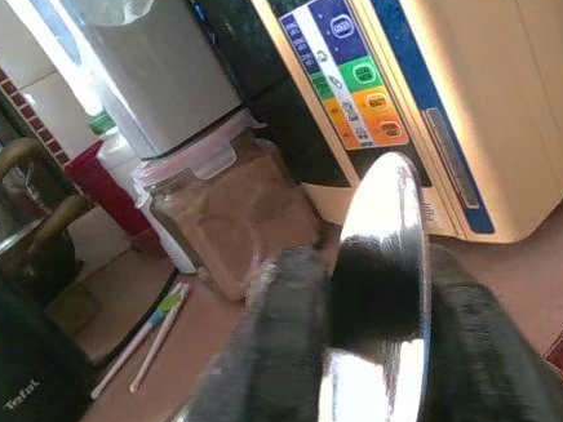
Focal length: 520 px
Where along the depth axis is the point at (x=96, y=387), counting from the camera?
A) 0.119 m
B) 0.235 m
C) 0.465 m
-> C
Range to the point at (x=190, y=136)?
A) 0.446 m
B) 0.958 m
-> A
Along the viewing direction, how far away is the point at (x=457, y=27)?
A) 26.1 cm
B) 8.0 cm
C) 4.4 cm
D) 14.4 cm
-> A
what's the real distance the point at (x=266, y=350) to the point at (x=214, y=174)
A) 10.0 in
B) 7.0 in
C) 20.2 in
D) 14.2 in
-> D
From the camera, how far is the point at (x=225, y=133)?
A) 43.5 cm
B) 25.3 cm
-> A
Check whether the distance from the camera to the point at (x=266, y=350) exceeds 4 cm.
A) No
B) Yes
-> B
